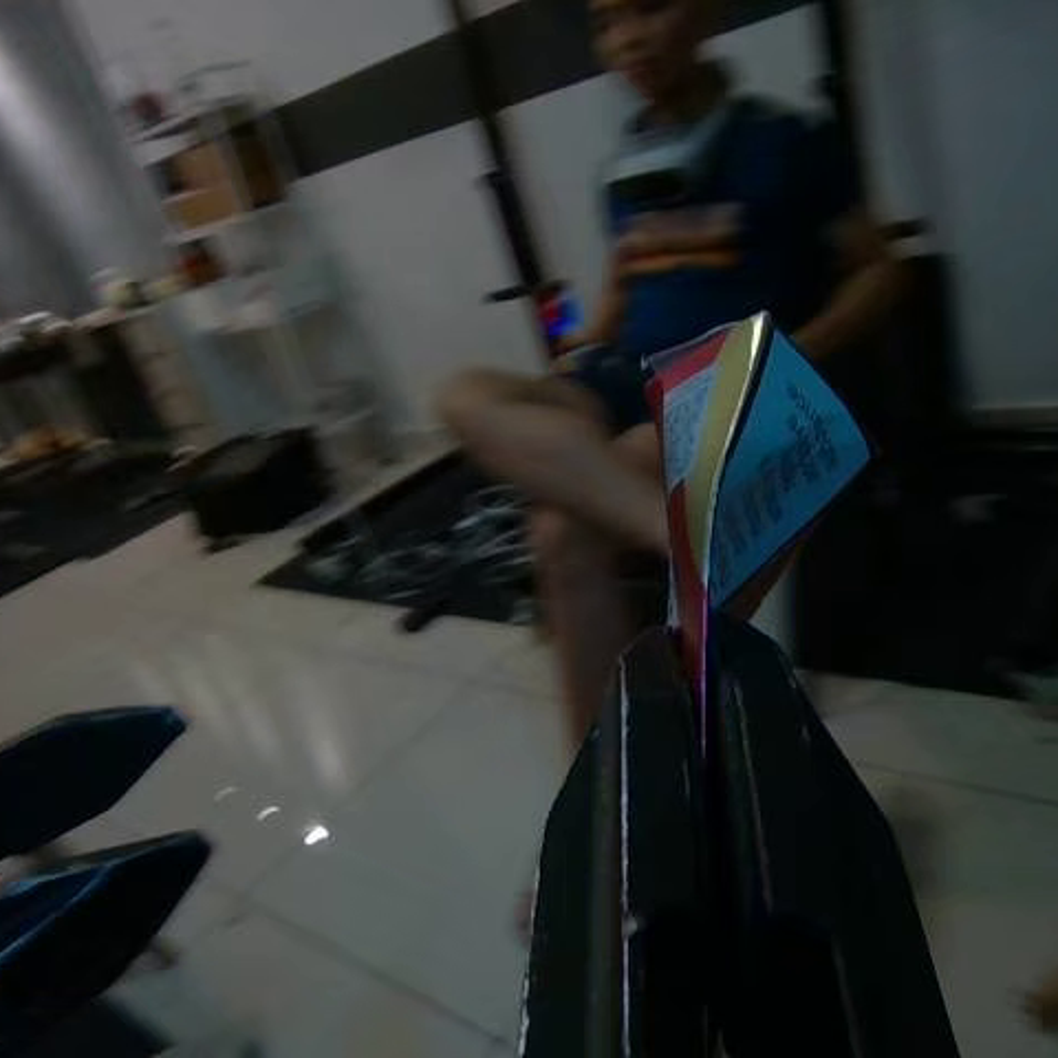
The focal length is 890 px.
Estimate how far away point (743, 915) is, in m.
0.07
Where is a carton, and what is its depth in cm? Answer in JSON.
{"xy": [743, 474], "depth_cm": 11.6}
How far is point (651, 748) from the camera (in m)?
0.08
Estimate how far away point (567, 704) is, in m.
1.16
